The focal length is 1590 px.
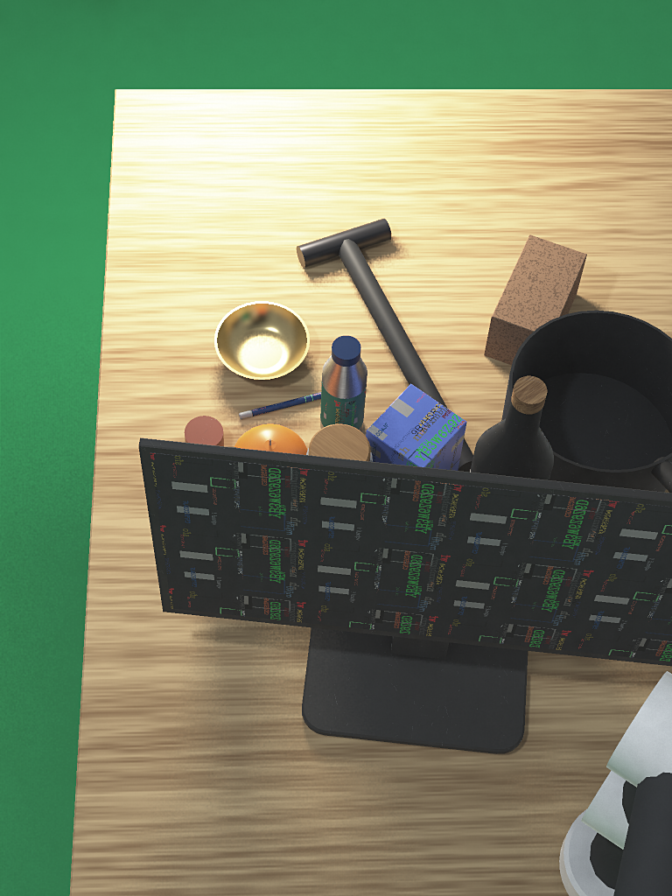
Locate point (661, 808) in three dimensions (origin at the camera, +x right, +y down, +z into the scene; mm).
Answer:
(234, 260, 1148)

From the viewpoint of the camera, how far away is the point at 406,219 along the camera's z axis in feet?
6.232

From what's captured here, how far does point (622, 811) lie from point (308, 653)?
394 millimetres

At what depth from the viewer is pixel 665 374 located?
1718mm

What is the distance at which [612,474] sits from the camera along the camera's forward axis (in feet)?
5.239

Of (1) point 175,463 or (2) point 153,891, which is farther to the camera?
(2) point 153,891

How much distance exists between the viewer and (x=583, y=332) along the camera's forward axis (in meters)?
1.723

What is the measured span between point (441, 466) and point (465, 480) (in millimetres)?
358

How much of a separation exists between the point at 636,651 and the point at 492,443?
24.3 centimetres

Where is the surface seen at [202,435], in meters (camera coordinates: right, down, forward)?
(-0.143, -0.014, 1.704)

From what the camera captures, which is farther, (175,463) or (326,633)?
(326,633)

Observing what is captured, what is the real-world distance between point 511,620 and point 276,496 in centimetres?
29.0

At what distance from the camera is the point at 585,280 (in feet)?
6.103

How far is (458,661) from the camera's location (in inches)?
62.82

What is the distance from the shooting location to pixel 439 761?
155.2 centimetres

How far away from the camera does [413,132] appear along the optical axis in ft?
6.465
